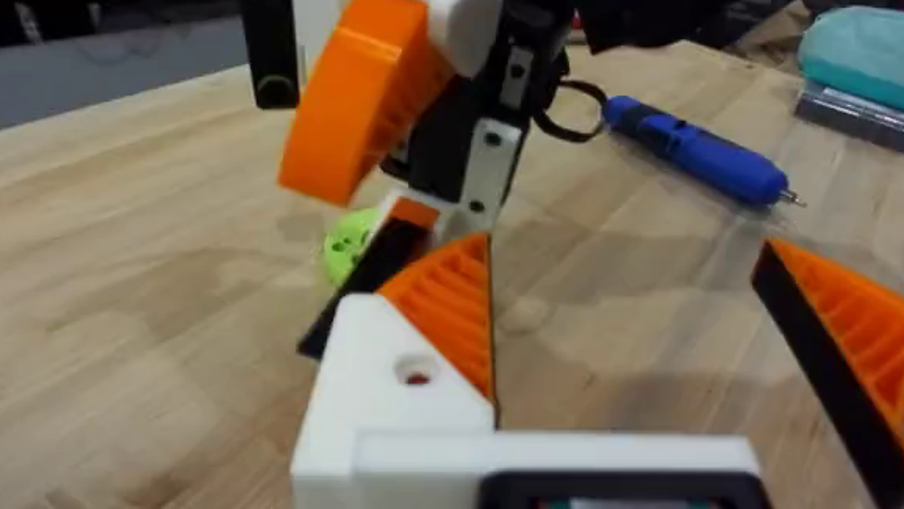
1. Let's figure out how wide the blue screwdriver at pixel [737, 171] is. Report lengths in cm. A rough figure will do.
about 4 centimeters
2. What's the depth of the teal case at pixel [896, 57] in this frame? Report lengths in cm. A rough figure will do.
about 69 centimeters
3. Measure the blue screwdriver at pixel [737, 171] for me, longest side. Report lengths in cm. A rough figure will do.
about 22 centimeters
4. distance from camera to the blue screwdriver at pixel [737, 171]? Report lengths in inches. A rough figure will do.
about 21 inches
